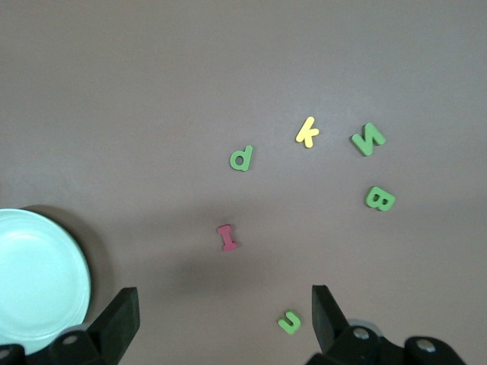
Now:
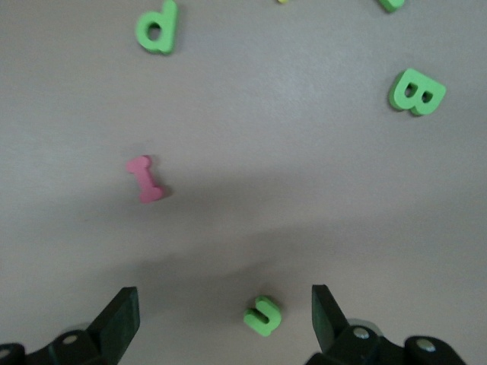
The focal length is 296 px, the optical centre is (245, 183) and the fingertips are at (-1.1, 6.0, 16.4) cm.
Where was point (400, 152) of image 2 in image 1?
[370, 230]
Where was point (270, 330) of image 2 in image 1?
[293, 330]
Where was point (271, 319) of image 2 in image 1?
[294, 323]
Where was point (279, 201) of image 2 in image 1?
[302, 253]
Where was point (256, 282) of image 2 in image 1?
[286, 300]
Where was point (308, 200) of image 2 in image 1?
[318, 253]
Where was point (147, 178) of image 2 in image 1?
[228, 237]
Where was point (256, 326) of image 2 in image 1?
[285, 327]
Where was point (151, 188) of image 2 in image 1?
[229, 243]
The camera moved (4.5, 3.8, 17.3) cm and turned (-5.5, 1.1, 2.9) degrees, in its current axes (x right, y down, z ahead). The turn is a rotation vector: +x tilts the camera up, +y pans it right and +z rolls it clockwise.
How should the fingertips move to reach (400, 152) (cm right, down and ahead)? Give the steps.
Same point in image 1: (370, 230)
Lens distortion: small
With the camera's turn undone = (370, 230) rotated by (5.5, -1.1, -2.9) degrees = (364, 195)
Parallax in y = 195 - 152 = 43 px
Pixels from centre = 195 - 183 = 12 px
Depth = (focal length × move down - pixels from centre × move ahead) / parallax = (296 × 3.8 - 12 × 17.3) / 43 = (1124.8 - 207.6) / 43 = 917.2 / 43 = 21.3 cm
Right of the camera ≈ 11.4 cm
Down from the camera ≈ -2.3 cm
From the fingertips = (right, down, depth) - fingertips = (11.4, -2.3, 21.3) - (-1.1, 6.0, 16.4) = (12.5, -8.3, 4.9) cm
If I closed now, would that point be between the fingertips? no
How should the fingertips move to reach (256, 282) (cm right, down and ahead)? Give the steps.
Same point in image 1: (286, 300)
Lens distortion: small
With the camera's turn undone = (286, 300) rotated by (5.5, -1.1, -2.9) degrees = (284, 266)
Parallax in x = 284 - 256 = 28 px
Pixels from centre = 284 - 245 = 39 px
Depth = (focal length × move right - pixels from centre × move ahead) / parallax = (296 × 4.5 - 39 × 17.3) / 28 = (1332 - 674.7) / 28 = 657.3 / 28 = 23.5 cm
Right of the camera = (x - centre x) × depth / focal length = (256 - 245) × 23.5 / 296 = 0.9 cm
Down from the camera = (y - centre y) × depth / focal length = (282 - 183) × 23.5 / 296 = 7.9 cm
From the fingertips = (right, down, depth) - fingertips = (0.9, 7.9, 23.5) - (-1.1, 6.0, 16.4) = (2.0, 1.9, 7.1) cm
If I closed now, would that point be between the fingertips? no
